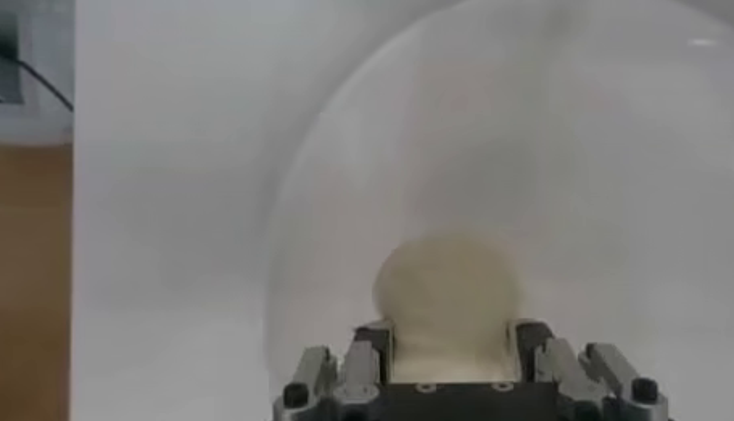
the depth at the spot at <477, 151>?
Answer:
27.4 centimeters
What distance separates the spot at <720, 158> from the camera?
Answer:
27.4 centimeters
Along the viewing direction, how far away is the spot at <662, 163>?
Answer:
27.5 centimeters
